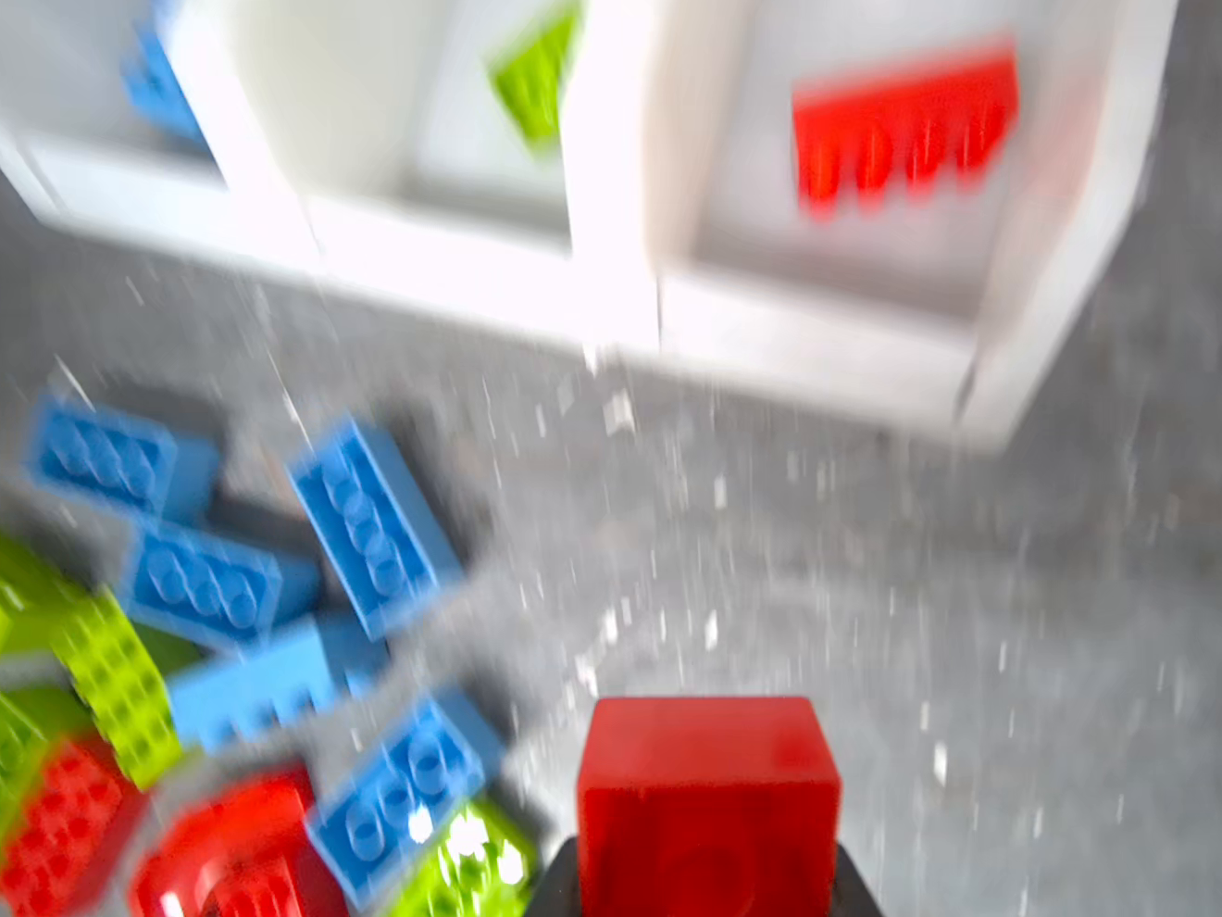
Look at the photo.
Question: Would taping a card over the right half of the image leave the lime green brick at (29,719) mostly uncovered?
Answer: Yes

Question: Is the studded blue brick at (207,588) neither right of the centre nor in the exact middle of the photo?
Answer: Yes

